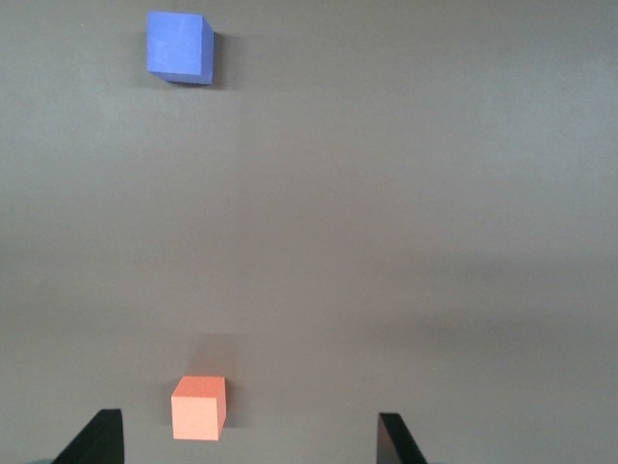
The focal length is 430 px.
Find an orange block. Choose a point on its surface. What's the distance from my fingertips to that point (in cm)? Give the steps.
Where the fingertips would meet: at (254, 420), depth ≈ 16.4 cm
Orange block: at (198, 408), depth ≈ 56.4 cm
Ahead = object depth - fingertip depth = 56.4 - 16.4 = 40.0 cm
Right of the fingertips ≈ -9.9 cm
Down from the fingertips ≈ 13.0 cm
Total distance = √(ahead² + right² + down²) = √(40.0² + (-9.9)² + 13.0²) = 43.2 cm
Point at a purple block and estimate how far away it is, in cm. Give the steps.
Position in the image: (180, 45)
Edge pixels: (147, 48), (214, 48)
Apparent span = 214 - 147 = 67 px
True span ≈ 7.6 cm
Depth = focal length × true span / apparent span = 430 × 7.6 / 67 = 48.8 cm
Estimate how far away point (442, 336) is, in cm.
58.6
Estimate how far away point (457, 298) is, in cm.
57.3
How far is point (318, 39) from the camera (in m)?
0.509
